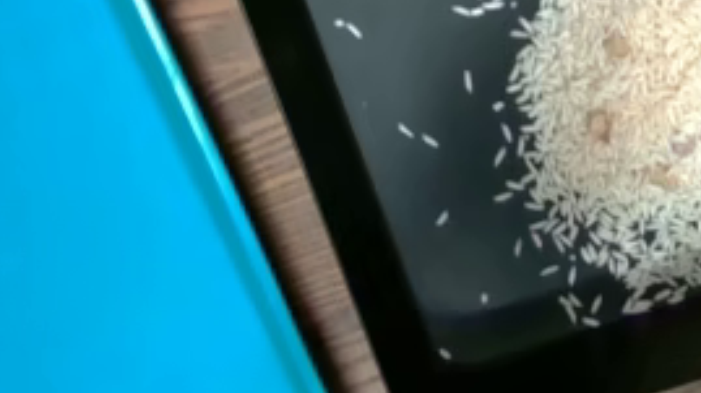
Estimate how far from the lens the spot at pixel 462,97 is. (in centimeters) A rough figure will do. around 28 cm
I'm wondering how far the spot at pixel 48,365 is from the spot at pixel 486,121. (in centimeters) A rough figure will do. around 18 cm
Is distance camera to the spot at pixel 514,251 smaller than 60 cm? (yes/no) yes
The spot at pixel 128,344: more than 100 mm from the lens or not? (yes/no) yes
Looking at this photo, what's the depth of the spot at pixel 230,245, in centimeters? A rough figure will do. around 31 cm
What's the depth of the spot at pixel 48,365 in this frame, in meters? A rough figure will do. around 0.33 m
